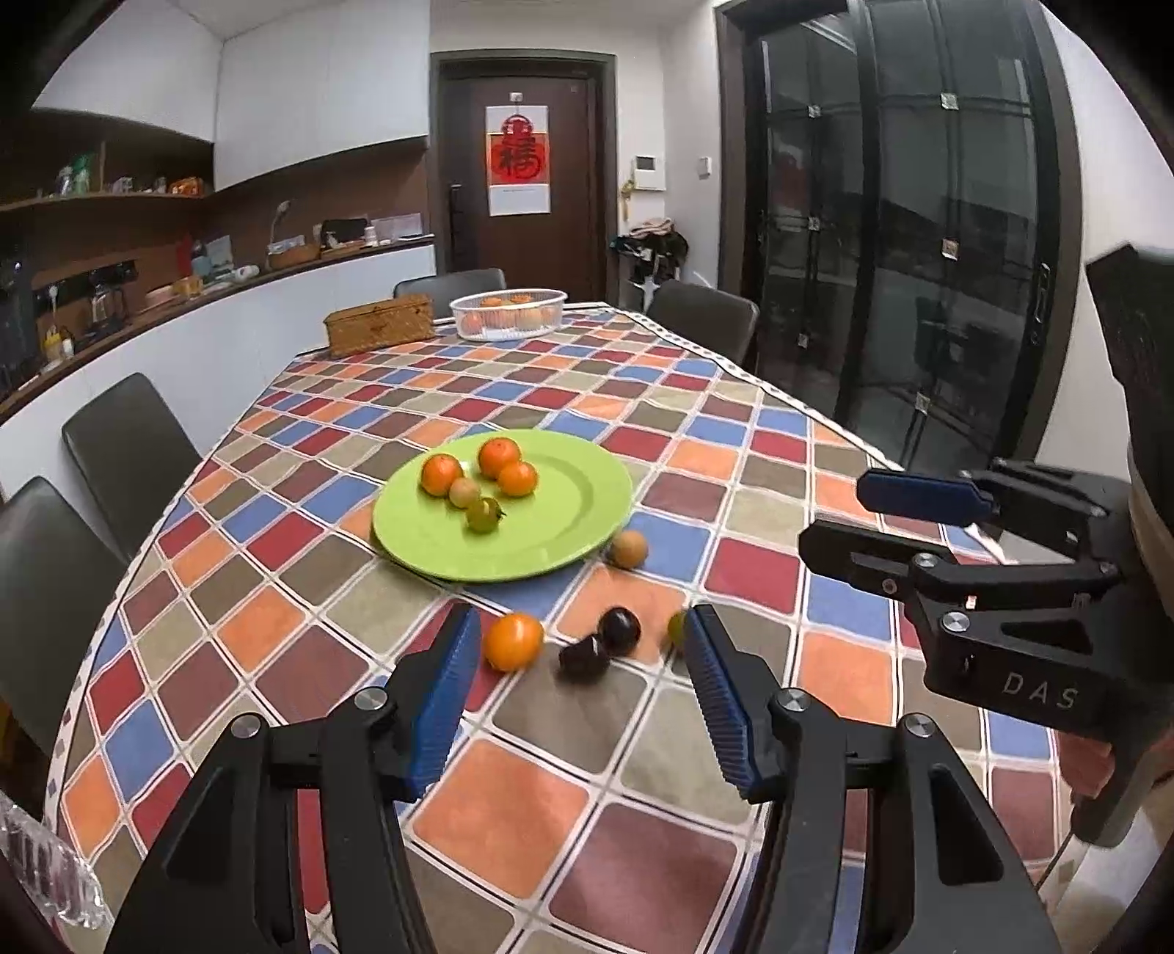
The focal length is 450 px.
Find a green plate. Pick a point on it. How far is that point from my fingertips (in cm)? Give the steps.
Where the fingertips would meet: pixel (581, 616), depth ≈ 13.1 cm
Green plate: pixel (558, 528), depth ≈ 34.4 cm
Forward = object depth − fingertip depth = 34.4 − 13.1 = 21.3 cm
Right of the fingertips ≈ -1.8 cm
Down from the fingertips ≈ -1.2 cm
Distance = √(forward² + right² + down²) = √(21.3² + (-1.8)² + (-1.2)²) = 21.4 cm
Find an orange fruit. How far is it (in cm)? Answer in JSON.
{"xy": [513, 641], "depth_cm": 23.3}
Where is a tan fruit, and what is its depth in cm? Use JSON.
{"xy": [627, 548], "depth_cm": 30.3}
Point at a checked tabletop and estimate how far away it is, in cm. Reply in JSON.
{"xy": [513, 800], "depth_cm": 17.7}
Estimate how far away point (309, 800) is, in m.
0.162
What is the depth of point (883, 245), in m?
1.015
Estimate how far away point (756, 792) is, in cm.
6.3
